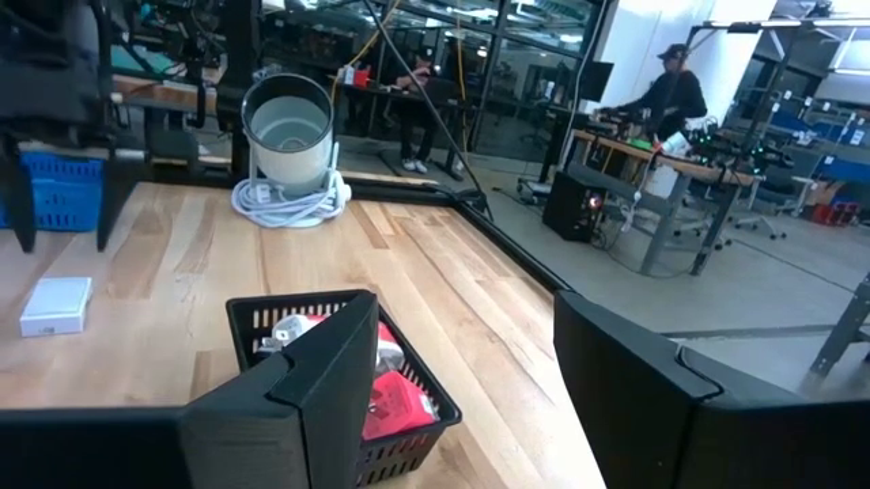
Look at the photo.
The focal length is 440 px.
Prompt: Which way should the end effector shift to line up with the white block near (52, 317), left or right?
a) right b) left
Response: b)

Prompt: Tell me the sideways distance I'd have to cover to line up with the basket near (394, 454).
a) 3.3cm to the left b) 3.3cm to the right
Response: a)

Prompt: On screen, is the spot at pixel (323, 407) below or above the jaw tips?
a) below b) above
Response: a)

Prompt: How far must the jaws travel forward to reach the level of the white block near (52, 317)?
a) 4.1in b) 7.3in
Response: b)

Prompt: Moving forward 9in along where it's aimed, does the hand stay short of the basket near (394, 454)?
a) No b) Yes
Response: a)

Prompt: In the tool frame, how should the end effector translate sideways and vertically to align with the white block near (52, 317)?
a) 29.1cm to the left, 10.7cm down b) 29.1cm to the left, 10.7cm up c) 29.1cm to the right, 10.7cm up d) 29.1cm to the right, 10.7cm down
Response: a)

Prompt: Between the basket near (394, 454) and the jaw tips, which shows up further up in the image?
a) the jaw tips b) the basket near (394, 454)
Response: a)

